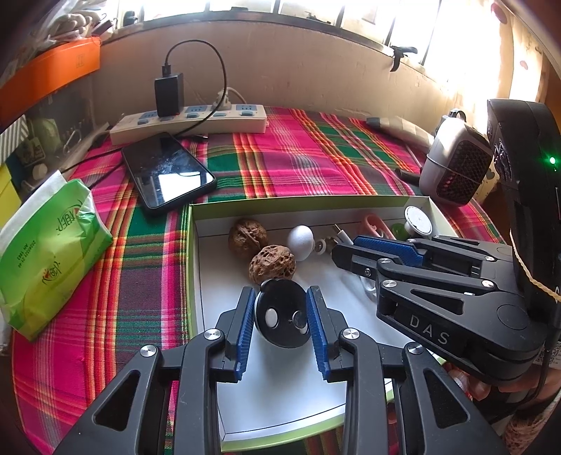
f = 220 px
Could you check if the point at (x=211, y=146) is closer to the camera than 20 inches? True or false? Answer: true
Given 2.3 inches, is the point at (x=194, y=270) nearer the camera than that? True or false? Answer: false
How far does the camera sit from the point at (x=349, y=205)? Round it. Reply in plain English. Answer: Somewhere near 7 inches.
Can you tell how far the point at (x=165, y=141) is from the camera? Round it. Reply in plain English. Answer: I'd say 9 inches.
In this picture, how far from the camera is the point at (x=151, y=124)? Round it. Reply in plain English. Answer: It's about 9 inches away.
